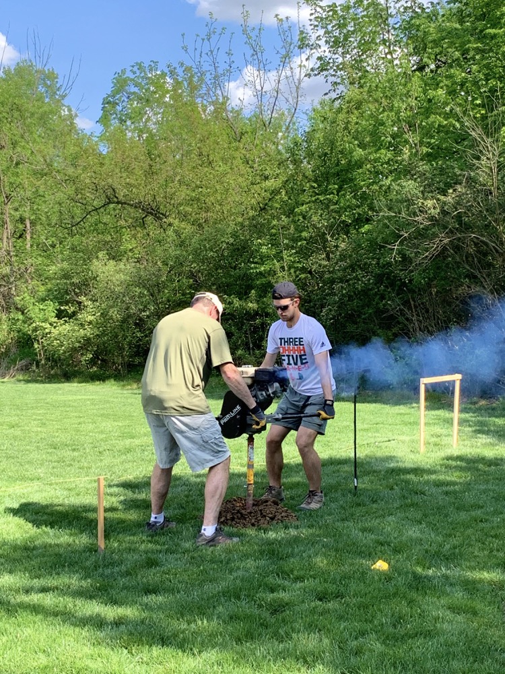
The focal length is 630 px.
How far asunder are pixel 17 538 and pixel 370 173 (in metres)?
16.6

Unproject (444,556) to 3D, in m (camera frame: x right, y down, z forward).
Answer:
(1.32, 1.51, 4.38)

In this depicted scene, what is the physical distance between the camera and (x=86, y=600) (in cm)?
369

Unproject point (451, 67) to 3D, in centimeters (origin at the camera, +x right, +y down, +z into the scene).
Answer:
(616, -835, 1961)

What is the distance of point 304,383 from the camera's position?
576 centimetres

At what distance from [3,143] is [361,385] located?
2671 centimetres

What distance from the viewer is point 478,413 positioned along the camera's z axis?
12133mm

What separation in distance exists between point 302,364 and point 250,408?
100 cm

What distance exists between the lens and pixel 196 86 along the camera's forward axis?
32.0 metres

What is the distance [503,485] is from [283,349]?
2.67 meters

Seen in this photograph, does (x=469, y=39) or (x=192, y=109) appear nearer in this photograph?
(x=469, y=39)

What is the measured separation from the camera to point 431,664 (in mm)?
2938

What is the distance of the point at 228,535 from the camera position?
496cm

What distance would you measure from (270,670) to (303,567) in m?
1.29

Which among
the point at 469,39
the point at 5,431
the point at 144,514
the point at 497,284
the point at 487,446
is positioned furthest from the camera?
the point at 469,39

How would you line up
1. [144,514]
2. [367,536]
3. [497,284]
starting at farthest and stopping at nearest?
[497,284], [144,514], [367,536]

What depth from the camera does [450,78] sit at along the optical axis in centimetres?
1872

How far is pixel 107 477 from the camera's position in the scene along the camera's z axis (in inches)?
282

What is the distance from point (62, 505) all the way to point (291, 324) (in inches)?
108

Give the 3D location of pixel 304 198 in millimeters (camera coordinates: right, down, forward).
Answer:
(1660, -4459, 20406)

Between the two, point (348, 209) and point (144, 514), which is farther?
point (348, 209)

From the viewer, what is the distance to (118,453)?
897cm

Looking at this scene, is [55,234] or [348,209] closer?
[348,209]
